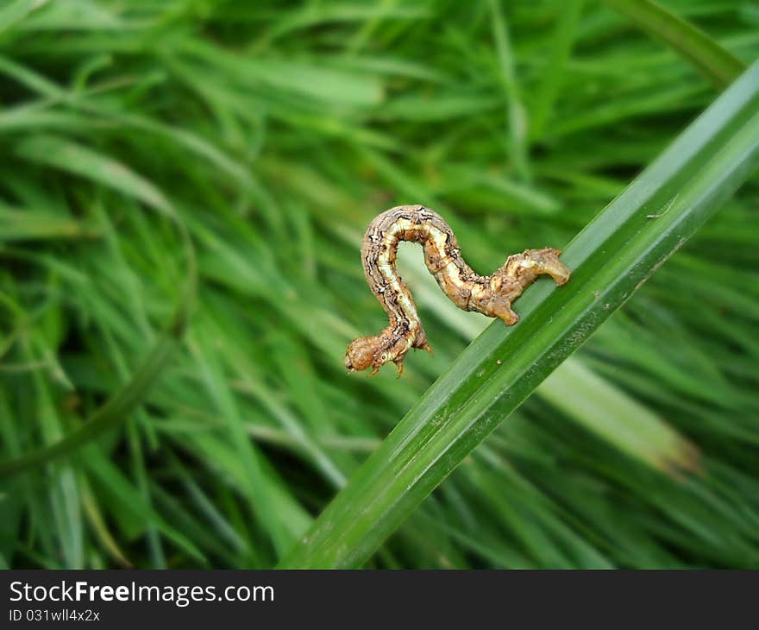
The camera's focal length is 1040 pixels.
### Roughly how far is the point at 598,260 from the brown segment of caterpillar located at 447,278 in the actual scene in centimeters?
1.4 cm

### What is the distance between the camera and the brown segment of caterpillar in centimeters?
7.5 cm

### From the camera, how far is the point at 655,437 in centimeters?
8.6 cm

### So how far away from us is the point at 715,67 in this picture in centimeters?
7.3 cm

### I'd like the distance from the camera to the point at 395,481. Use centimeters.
6.3 cm

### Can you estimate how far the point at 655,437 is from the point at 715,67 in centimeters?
3.0 cm

